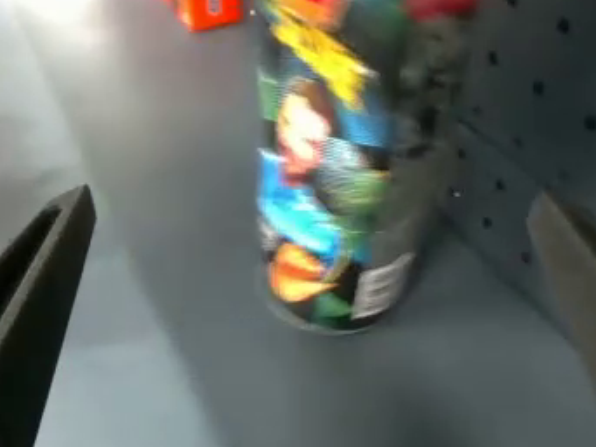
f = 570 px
What's the distance to the standing can at (x=339, y=138) from the camera position?
a. 18.7 centimeters
b. 39.0 centimeters
Answer: a. 18.7 centimeters
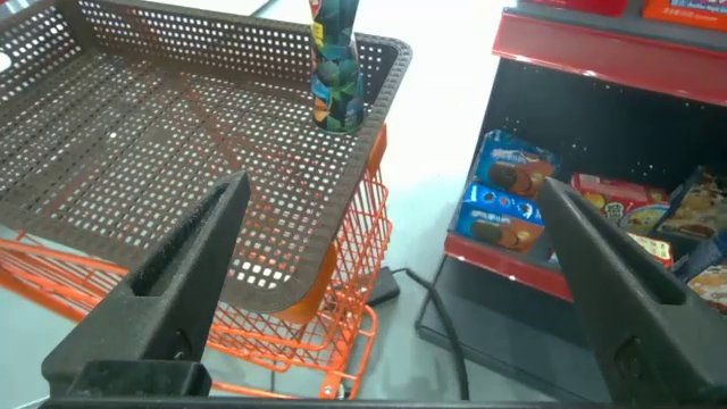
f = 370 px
What's the distance to pixel (x=293, y=147) from the camera position?
a. 42.7 centimeters
b. 29.4 centimeters
c. 20.3 centimeters
d. 61.9 centimeters
Answer: a. 42.7 centimeters
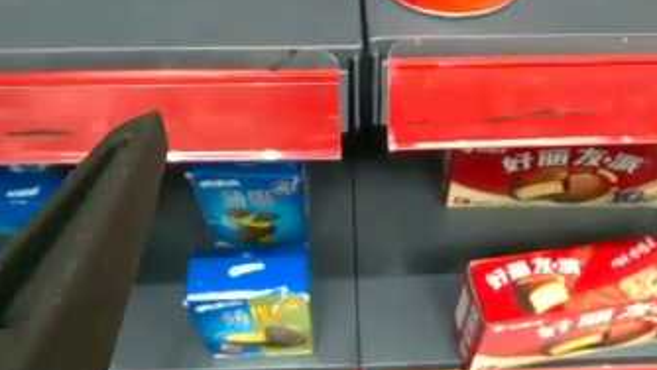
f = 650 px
What's the distance to pixel (x=573, y=262) from the camera position?
a. 52.1 centimeters
b. 33.4 centimeters
Answer: a. 52.1 centimeters
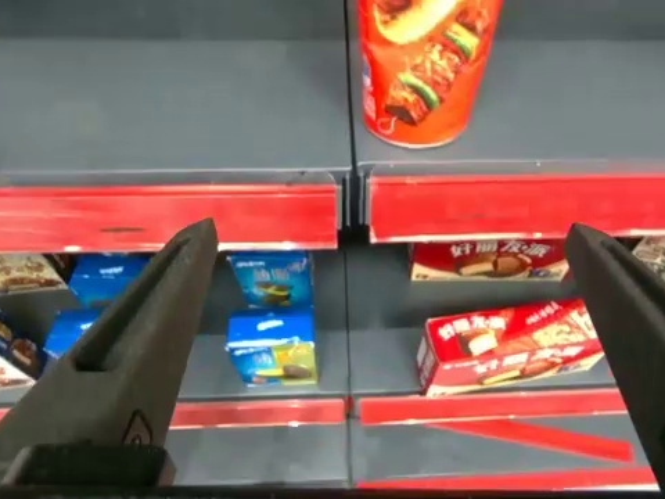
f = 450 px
What's the distance to the red shelf strip at (x=477, y=208) from the camera position?
a. 16.2 centimeters
b. 26.0 centimeters
Answer: b. 26.0 centimeters
